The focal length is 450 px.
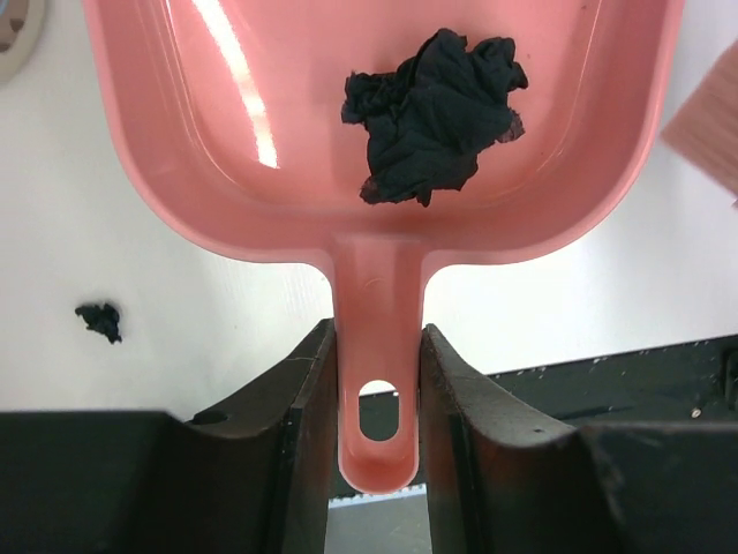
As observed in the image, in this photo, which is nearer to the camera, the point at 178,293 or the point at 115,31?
the point at 115,31

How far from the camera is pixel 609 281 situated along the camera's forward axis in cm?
42.7

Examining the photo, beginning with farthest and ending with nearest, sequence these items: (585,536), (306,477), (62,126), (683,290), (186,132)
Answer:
1. (683,290)
2. (62,126)
3. (186,132)
4. (306,477)
5. (585,536)

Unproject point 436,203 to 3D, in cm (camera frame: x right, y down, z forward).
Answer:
(1.9, -2.3, 14.1)

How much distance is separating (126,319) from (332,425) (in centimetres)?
37.7

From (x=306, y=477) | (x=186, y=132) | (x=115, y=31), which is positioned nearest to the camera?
(x=306, y=477)

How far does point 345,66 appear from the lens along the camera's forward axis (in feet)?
0.429

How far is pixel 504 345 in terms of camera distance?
443 mm

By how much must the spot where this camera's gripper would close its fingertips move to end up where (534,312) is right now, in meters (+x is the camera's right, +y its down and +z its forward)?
(0.153, 0.014, 0.285)

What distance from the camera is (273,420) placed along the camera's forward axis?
0.071 metres

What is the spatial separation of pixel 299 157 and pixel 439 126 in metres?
0.044

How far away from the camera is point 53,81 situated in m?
0.361

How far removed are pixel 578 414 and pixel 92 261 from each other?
19.55 inches

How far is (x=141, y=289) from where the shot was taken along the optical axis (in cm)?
41.3

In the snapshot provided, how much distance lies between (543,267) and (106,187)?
0.398m

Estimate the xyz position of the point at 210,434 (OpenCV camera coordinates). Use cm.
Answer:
(-1.6, 1.5, 4.3)

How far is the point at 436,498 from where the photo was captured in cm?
9.0

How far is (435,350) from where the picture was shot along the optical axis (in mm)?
115

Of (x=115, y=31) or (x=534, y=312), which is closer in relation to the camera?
(x=115, y=31)

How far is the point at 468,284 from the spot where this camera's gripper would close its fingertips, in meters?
0.288

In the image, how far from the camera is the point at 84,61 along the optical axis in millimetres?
357

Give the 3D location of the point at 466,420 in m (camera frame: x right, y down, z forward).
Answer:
(0.015, 0.023, 0.072)

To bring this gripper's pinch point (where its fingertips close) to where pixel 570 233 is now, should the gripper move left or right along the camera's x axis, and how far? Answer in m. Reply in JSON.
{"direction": "right", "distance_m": 0.051}

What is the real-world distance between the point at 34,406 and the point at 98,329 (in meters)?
0.128

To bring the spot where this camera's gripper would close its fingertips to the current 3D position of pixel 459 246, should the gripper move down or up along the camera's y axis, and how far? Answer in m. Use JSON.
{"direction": "up", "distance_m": 0.028}

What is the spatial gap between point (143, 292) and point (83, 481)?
1.406 ft

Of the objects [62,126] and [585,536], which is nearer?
[585,536]
